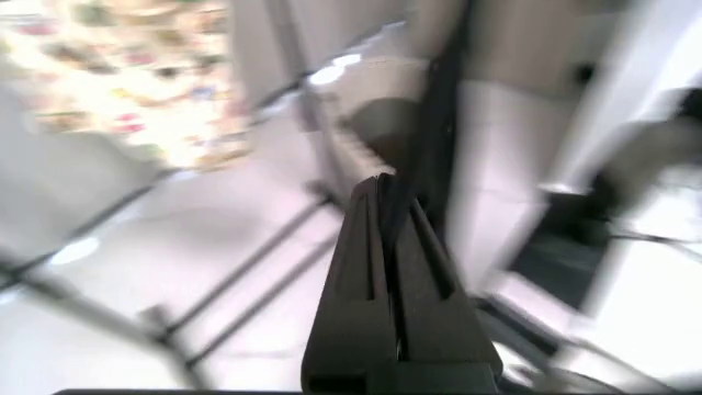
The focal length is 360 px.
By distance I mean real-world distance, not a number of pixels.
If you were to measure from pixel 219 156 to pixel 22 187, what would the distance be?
3.327ft

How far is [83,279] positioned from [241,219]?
616mm

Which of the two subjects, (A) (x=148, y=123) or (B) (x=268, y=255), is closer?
(A) (x=148, y=123)

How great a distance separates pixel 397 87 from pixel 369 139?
0.227 m

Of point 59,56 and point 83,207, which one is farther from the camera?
point 83,207

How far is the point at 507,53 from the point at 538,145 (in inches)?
18.61

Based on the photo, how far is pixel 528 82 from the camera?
5.314 ft

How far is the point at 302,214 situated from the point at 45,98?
0.855 m

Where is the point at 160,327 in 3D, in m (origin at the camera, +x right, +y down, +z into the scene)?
(-0.616, 0.417, 1.163)

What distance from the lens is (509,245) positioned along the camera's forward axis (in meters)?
1.183

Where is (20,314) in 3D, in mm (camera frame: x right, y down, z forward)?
(-1168, 405, 1259)

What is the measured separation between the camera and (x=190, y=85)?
2.033 ft

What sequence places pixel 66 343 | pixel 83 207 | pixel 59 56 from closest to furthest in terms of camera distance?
pixel 59 56, pixel 66 343, pixel 83 207

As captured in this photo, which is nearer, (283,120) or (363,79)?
(363,79)

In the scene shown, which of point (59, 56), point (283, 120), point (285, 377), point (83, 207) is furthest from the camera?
point (283, 120)

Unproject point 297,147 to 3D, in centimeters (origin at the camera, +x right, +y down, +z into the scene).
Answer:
(-22.8, -23.8, 161.0)

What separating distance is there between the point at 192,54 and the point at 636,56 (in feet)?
3.072

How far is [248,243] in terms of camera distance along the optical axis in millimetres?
1333

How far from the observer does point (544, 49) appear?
1485 millimetres

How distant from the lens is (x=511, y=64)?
1617 millimetres

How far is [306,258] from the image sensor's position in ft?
4.144

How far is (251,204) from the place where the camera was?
4.731ft

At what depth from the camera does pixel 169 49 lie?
0.576 m
